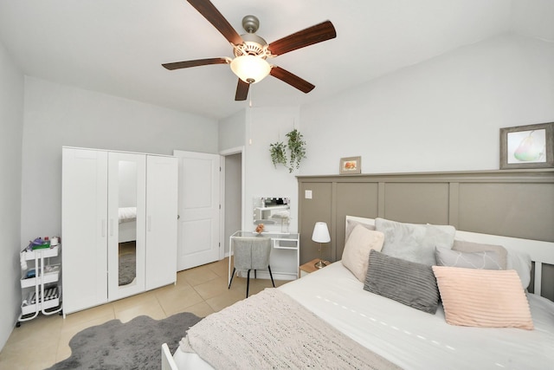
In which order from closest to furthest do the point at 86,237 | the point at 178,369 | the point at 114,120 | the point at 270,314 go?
1. the point at 178,369
2. the point at 270,314
3. the point at 86,237
4. the point at 114,120

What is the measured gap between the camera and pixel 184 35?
165cm

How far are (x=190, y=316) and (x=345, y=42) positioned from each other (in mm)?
3098

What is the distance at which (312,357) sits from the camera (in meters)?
0.96

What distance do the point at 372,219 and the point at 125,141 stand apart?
138 inches

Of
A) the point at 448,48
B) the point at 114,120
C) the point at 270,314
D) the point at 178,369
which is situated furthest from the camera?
the point at 114,120

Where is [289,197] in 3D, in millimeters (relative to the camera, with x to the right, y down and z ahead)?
(192, 199, 3115)

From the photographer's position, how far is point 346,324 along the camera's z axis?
1231 mm

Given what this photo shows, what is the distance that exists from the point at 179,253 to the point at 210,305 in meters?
1.26

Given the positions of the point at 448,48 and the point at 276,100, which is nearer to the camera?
the point at 448,48

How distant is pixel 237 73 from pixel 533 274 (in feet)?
8.23

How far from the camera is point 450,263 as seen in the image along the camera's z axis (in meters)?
1.42

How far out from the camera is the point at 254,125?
3.18 meters

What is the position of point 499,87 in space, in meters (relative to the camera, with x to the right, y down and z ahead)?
(1.75, -0.76, 1.60)

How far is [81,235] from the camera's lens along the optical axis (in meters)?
2.30

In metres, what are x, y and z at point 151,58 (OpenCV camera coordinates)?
(-1.21, -1.23, 1.98)

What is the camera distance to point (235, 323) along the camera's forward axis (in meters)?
1.19

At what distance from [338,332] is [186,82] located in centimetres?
285

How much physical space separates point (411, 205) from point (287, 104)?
83.0 inches

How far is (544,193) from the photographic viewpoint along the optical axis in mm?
1425

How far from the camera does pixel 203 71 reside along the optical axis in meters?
2.21

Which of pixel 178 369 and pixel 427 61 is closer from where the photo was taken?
pixel 178 369
